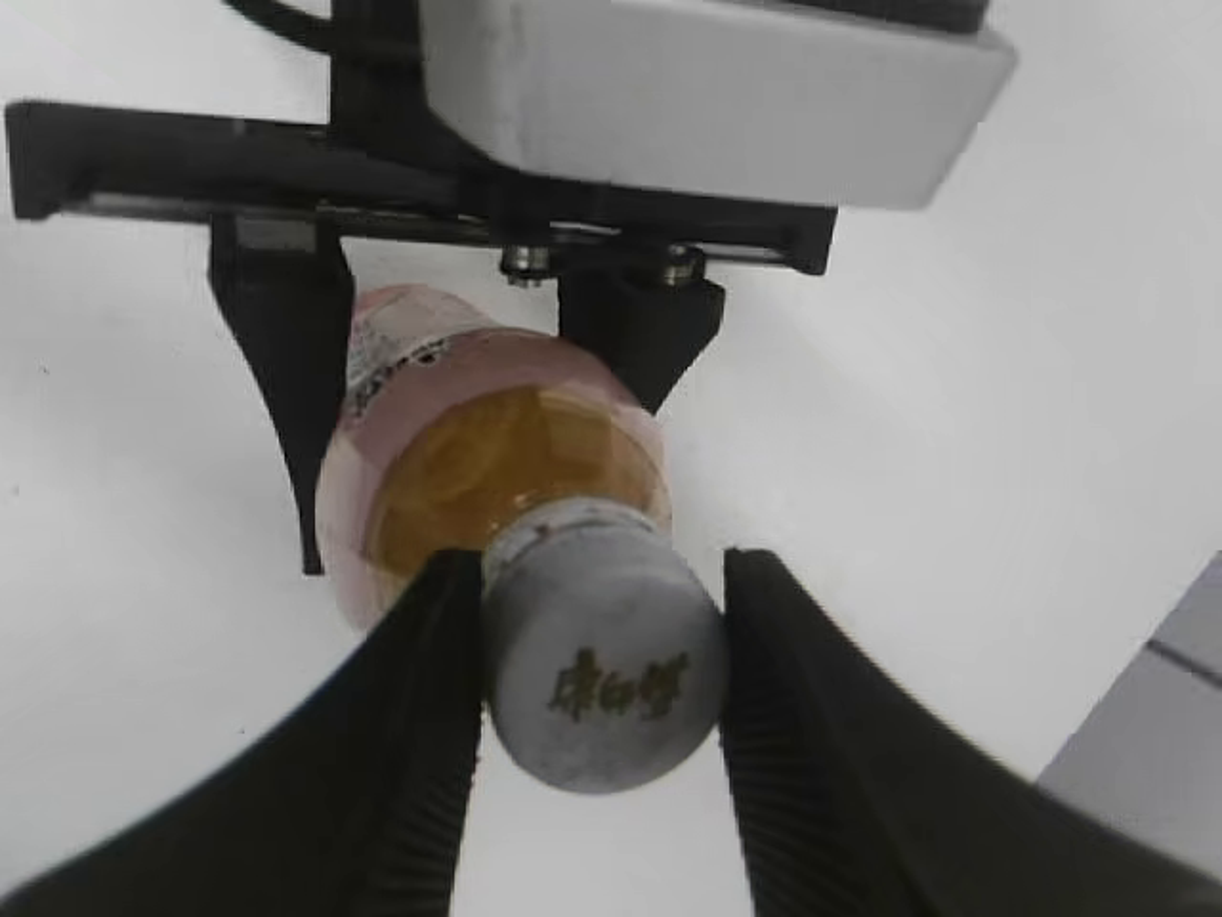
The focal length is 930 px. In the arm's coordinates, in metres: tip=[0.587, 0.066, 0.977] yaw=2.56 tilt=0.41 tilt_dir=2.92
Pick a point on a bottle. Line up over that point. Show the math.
Bottle: pixel (485, 438)
Spot straight below the gripper: (606, 620)
Offset right in the image ≈ -0.007 m
Offset up in the image ≈ 0.017 m
Image right, in the arm's axes = (cos(yaw), sin(yaw)) = (cos(2.56), sin(2.56)) = (-0.836, 0.549)
Image up, in the arm's axes = (-sin(yaw), cos(yaw)) = (-0.549, -0.836)
Move = offset right × image right + offset up × image up = -0.007 × (-0.836, 0.549) + 0.017 × (-0.549, -0.836) = (-0.003, -0.018) m
New position = tip + move = (0.587, 0.066) + (-0.003, -0.018) = (0.584, 0.048) m
Length of the move = √((-0.003)² + (-0.018)²) = 0.018 m
Already lined up (within 0.02 m)? 0.018 < 0.02, so yes
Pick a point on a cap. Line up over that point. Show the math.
Cap: pixel (604, 631)
Spot straight below the gripper: (606, 620)
Offset right in the image ≈ -0.006 m
Offset up in the image ≈ 0.007 m
Image right, in the arm's axes = (cos(yaw), sin(yaw)) = (cos(2.56), sin(2.56)) = (-0.836, 0.549)
Image up, in the arm's axes = (-sin(yaw), cos(yaw)) = (-0.549, -0.836)
Move = offset right × image right + offset up × image up = -0.006 × (-0.836, 0.549) + 0.007 × (-0.549, -0.836) = (0.001, -0.009) m
New position = tip + move = (0.587, 0.066) + (0.001, -0.009) = (0.588, 0.057) m
Length of the move = √(0.001² + (-0.009)²) = 0.009 m
Already lined up (within 0.02 m)? 0.009 < 0.02, so yes
